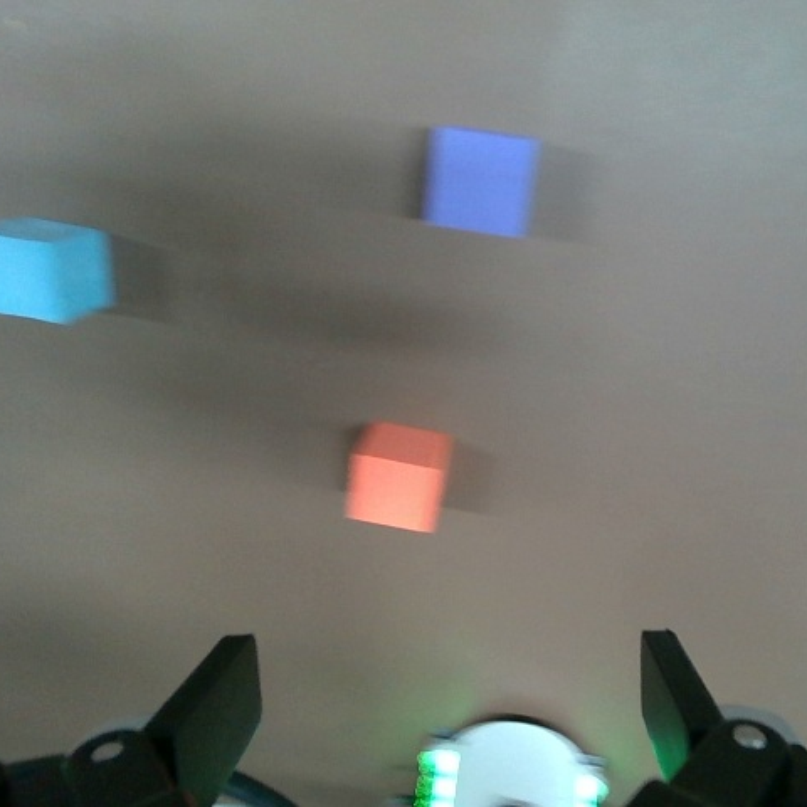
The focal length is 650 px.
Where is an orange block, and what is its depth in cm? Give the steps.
Position in the image: (397, 474)
Edge pixels: (387, 525), (406, 426)
Size in pixels = √((406 - 387)² + (525 - 426)²) = 101 px
Real size ≈ 8.3 cm
Distance = focal length · real size / size in pixels = 650 · 8.3 / 101 = 53.4 cm
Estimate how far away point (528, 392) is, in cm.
53.1
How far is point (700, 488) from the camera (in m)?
0.55
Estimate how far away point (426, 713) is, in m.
0.69
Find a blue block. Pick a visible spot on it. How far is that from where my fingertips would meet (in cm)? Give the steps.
Where the fingertips would meet: at (450, 643), depth ≈ 16.4 cm
Blue block: at (483, 172), depth ≈ 40.9 cm
Forward = object depth - fingertip depth = 40.9 - 16.4 = 24.5 cm
Right of the fingertips ≈ 0.4 cm
Down from the fingertips ≈ -20.7 cm
Distance = √(forward² + right² + down²) = √(24.5² + 0.4² + (-20.7)²) = 32.1 cm
